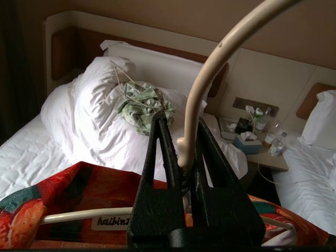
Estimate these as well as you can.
[request] Who is nearer to the camera, the nightstand seen at (266, 158) or the green-and-white garment seen at (142, 104)?
[reply] The green-and-white garment.
[request] The green-and-white garment seen at (142, 104) and the nightstand seen at (266, 158): distance in meters?
[reply] ~1.1 m.
[request] Looking at this photo, what's the depth of the point at (58, 26) in meters?
[reply] ~1.4 m.
[request] If you stretched a string from the point at (330, 75) straight to the point at (117, 58), how long would it be in meters?
[reply] ~1.5 m.
[request] In this picture, how far from the camera is the point at (117, 58) in meters?
[reply] ~1.2 m.
[request] Camera distance of the point at (330, 75) in meters?
[reply] ~1.6 m.
[request] Quick check: how far is the point at (263, 84) from the point at (90, 119) in meters?
[reply] ~1.3 m.
[request] How far back from the lens is the point at (18, 183) in meters?
[reply] ~1.0 m.
